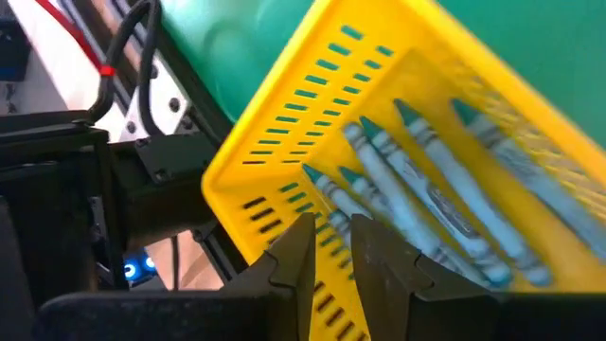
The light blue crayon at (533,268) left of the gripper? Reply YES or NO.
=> NO
